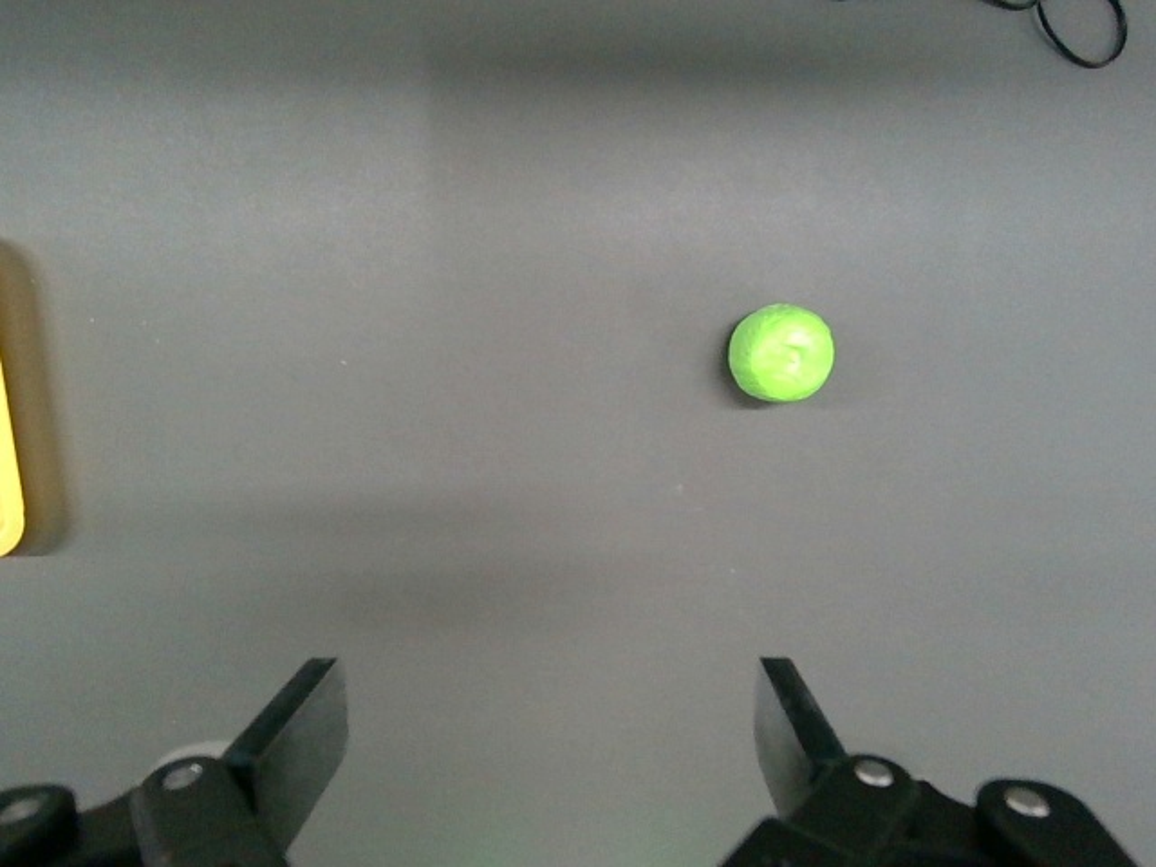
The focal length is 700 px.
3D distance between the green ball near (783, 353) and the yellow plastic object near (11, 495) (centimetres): 61.8
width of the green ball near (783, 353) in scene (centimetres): 7.3
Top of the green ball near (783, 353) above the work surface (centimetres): 7.0
